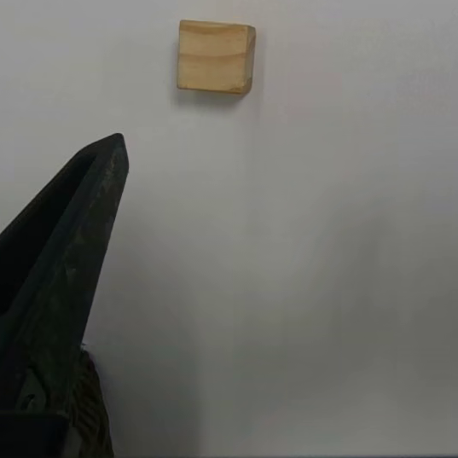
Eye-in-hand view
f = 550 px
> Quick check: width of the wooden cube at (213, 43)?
Around 2.7 centimeters
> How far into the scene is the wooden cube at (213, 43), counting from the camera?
Around 20.0 centimeters
